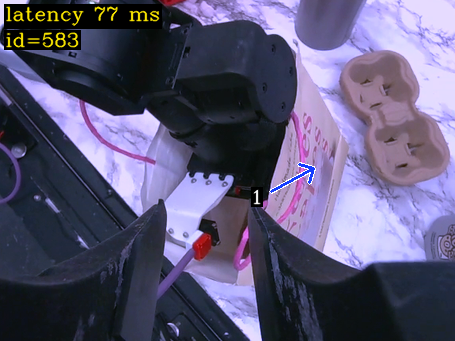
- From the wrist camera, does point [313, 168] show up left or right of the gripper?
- Right
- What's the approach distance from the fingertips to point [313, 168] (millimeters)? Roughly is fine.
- 133mm
